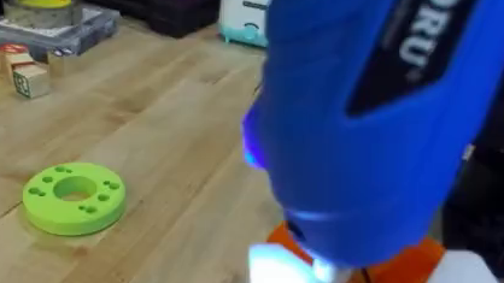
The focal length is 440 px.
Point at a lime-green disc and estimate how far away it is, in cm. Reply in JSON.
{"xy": [75, 192], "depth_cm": 41.7}
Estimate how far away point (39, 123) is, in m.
0.514
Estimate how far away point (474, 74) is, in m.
0.077
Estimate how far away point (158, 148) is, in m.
0.505
